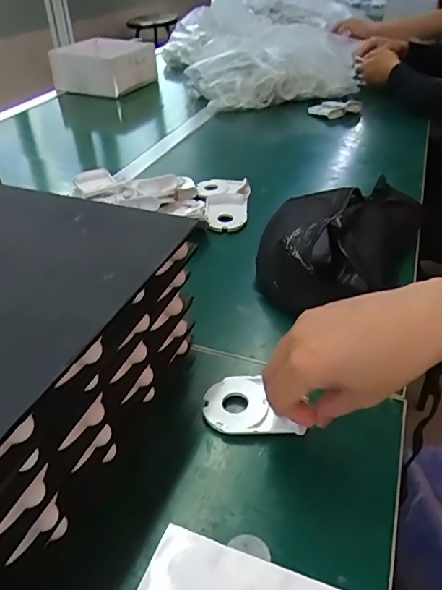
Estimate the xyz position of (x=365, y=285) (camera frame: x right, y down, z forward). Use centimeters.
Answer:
(13.8, -0.9, 44.5)

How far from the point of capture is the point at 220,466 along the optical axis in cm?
34.6

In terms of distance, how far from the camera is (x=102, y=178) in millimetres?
786

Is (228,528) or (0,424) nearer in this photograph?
(0,424)

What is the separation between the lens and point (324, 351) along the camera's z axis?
0.287 metres

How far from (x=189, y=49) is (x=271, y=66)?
1.787 ft

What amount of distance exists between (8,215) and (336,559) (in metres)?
0.346

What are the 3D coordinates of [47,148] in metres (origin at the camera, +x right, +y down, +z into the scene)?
(-0.571, -0.481, 1.532)

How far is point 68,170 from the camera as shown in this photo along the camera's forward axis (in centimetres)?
158.0

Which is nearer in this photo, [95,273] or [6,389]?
[6,389]

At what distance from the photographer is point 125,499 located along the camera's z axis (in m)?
0.324

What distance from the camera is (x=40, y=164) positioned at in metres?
1.589

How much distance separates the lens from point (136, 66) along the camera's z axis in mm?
1302

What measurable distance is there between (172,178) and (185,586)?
0.519 m

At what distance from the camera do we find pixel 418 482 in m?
0.947

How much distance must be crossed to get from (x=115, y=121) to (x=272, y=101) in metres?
0.477

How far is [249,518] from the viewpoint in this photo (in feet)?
1.033

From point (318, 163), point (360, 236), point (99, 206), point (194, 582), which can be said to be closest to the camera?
point (194, 582)

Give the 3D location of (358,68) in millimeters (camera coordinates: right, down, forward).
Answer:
(439, -723, 1487)

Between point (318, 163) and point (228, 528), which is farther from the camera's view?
point (318, 163)

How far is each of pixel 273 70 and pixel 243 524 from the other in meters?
1.172

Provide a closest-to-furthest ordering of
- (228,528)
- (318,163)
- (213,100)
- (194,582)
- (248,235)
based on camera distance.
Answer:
(194,582) < (228,528) < (248,235) < (318,163) < (213,100)
